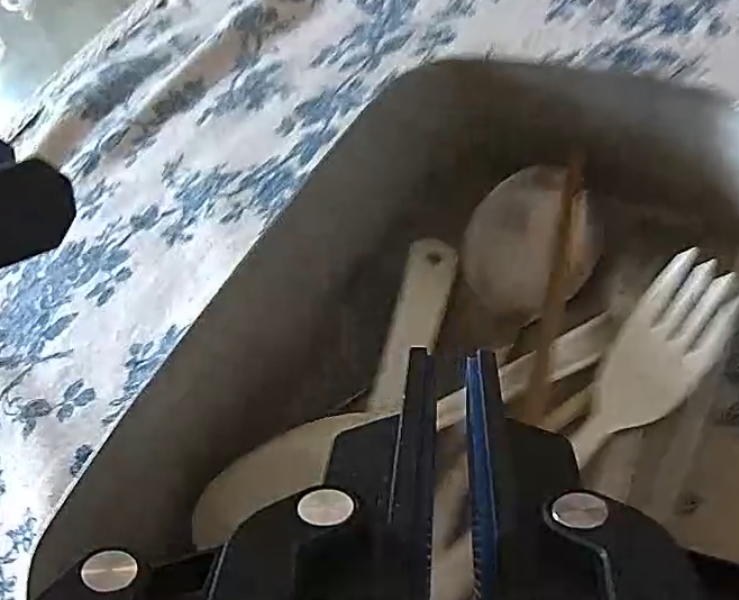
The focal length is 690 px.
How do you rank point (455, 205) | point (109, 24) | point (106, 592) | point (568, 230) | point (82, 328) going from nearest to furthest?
point (106, 592) < point (568, 230) < point (455, 205) < point (82, 328) < point (109, 24)

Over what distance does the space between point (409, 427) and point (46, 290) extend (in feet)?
0.845

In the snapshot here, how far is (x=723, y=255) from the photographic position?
190 millimetres

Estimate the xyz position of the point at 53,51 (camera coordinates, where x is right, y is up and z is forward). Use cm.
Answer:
(-26.9, 19.5, 50.6)

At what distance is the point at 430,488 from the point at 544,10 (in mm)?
282

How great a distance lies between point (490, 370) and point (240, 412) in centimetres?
10.0

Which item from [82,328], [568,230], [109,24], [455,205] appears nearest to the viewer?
[568,230]

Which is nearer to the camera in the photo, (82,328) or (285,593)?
(285,593)

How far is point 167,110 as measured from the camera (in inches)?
14.38

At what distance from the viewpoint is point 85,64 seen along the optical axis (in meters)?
0.455

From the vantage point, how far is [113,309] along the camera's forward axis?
27.8 cm

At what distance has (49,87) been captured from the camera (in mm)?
455

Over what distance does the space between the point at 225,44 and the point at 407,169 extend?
213mm

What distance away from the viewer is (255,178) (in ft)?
0.981

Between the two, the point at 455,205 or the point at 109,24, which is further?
the point at 109,24

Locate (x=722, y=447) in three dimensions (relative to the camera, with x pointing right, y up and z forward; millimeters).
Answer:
(92, -42, 164)

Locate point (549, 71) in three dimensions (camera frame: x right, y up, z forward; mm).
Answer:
(55, 70, 199)

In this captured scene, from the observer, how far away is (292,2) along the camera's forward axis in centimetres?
39.5

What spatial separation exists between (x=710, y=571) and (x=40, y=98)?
1.643ft

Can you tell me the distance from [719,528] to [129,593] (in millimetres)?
141

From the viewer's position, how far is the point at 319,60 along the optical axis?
1.132ft

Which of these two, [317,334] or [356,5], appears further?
[356,5]

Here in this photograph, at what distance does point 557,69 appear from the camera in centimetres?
19.7
